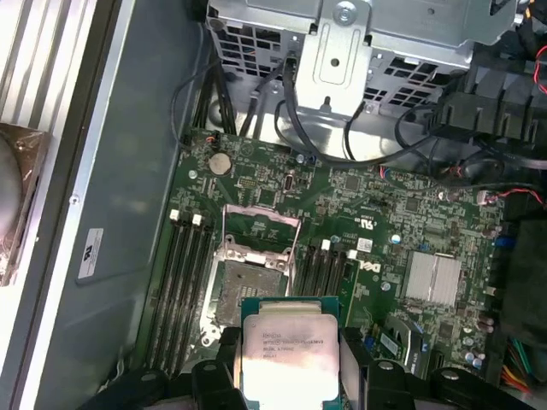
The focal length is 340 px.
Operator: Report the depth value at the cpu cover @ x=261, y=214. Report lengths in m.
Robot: Maybe 0.31 meters.
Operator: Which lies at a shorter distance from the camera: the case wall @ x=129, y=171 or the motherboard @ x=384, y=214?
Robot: Pretty sure it's the case wall.
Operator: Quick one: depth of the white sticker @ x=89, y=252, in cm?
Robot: Roughly 20 centimeters from the viewpoint.
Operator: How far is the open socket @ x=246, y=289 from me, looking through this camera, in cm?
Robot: Roughly 30 centimeters from the viewpoint.
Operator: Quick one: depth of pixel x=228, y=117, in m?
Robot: Approximately 0.33 meters.
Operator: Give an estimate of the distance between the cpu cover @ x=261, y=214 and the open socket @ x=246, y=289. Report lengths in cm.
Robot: It's about 7 centimeters.
